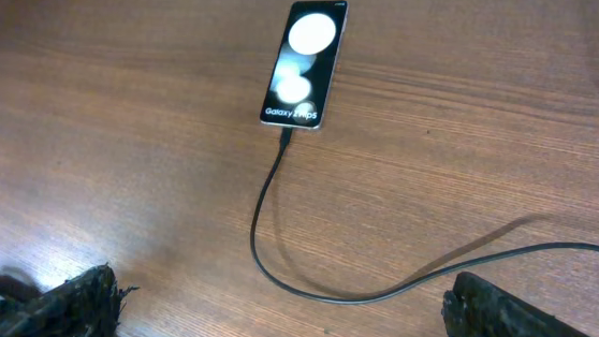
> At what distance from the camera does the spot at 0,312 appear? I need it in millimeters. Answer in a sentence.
Relative to the camera, the spot at 0,312 sits at a depth of 348 mm.
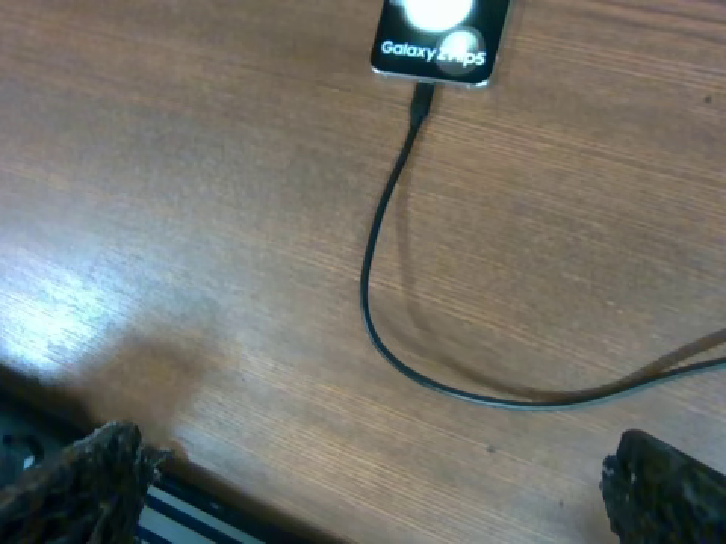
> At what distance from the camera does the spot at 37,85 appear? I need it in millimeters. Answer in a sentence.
Relative to the camera, the spot at 37,85 sits at a depth of 363 mm.
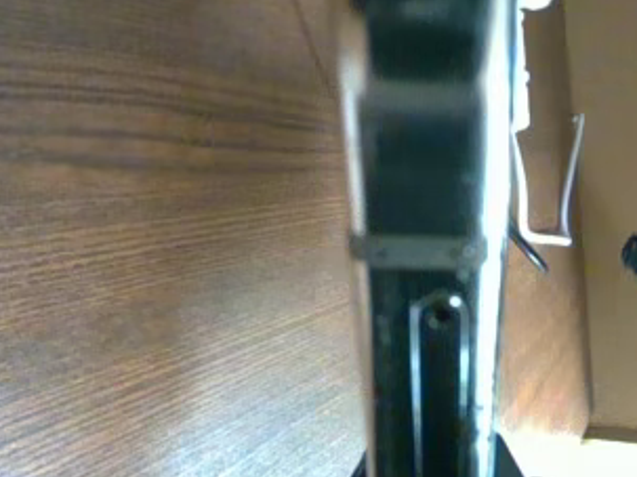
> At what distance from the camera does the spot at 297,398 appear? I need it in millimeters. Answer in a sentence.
Relative to the camera, the spot at 297,398 sits at a depth of 311 mm.
